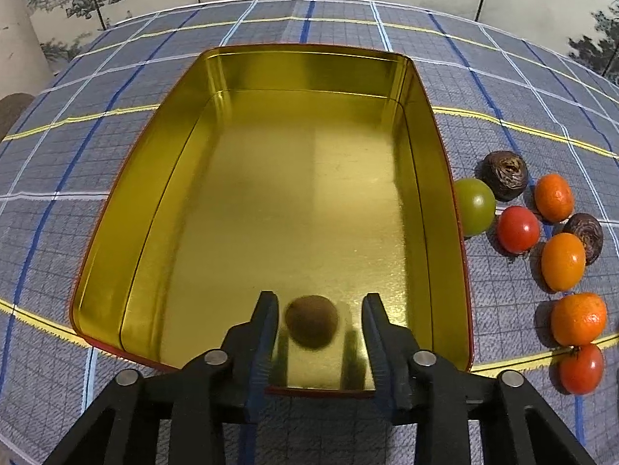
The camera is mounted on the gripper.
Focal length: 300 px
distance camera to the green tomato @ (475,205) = 6.2 inches
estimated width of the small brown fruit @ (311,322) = 1.1 inches
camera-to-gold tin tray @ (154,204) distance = 7.1 inches
